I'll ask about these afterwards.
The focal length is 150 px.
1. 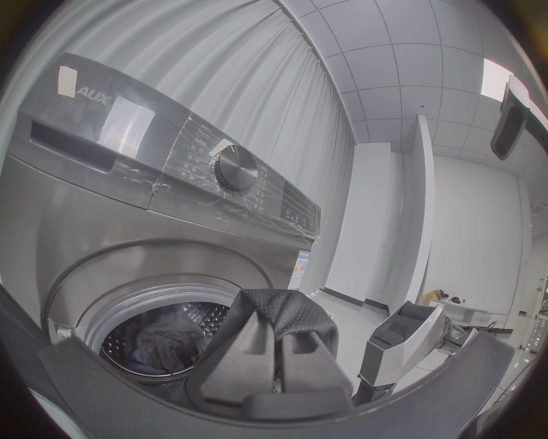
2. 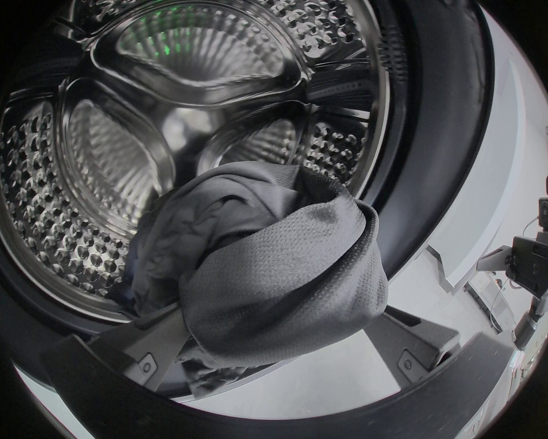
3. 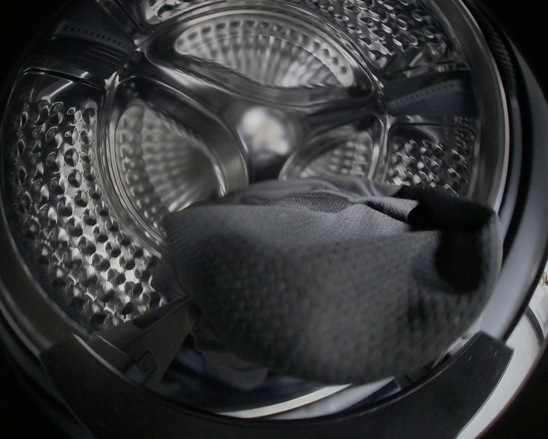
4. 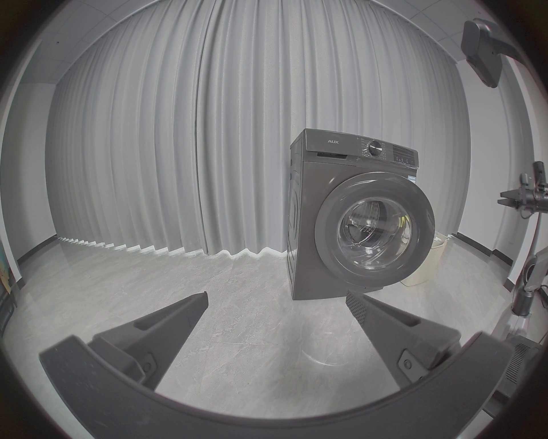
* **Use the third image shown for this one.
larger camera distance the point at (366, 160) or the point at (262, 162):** point at (366, 160)
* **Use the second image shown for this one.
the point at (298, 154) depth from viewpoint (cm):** 33.4
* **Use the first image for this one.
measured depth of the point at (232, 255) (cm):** 21.5
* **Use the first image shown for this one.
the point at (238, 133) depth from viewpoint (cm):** 73.5
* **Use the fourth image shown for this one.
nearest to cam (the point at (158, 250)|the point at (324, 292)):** point at (324, 292)
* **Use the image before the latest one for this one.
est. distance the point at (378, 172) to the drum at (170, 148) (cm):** 37.1
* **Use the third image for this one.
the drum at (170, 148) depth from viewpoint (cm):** 16.7
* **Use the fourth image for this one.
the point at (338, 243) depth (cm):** 58.0
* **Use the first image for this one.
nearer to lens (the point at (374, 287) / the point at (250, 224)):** point at (250, 224)
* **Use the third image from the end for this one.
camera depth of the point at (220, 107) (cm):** 18.6
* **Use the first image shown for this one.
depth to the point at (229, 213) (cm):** 19.1
